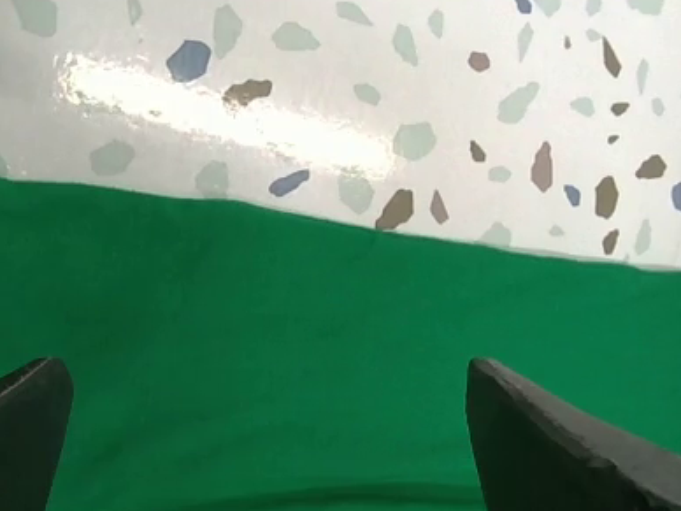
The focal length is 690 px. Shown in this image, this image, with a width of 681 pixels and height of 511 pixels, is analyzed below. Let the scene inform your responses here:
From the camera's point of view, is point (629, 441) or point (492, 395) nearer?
point (629, 441)

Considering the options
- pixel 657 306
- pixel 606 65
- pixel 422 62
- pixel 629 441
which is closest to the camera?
pixel 629 441

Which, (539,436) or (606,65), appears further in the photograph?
(606,65)

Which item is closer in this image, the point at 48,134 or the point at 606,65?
the point at 48,134

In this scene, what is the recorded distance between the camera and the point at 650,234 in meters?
0.332

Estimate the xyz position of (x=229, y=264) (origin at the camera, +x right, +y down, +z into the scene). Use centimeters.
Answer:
(-3.9, 0.3, 23.8)

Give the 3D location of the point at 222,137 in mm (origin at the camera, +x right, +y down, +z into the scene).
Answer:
(-40, -40, 231)

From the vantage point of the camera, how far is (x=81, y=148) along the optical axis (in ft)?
0.690

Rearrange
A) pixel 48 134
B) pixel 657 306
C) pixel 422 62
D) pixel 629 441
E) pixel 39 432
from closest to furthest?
1. pixel 629 441
2. pixel 39 432
3. pixel 48 134
4. pixel 422 62
5. pixel 657 306

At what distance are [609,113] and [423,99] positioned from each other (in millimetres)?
98

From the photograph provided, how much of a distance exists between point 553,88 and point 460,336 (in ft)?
0.365

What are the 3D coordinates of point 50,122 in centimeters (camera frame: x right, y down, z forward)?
(-8.9, -4.1, 20.5)

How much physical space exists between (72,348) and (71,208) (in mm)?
46

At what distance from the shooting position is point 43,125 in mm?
204

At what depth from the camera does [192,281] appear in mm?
233

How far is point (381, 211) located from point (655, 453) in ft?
0.577

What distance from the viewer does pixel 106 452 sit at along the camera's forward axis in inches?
8.92

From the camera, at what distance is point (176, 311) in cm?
23.2

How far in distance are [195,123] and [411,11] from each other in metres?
0.093

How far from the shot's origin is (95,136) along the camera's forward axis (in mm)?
212

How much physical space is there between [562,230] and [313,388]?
13.2cm

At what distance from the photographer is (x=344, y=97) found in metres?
0.249

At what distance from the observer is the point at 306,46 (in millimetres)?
240
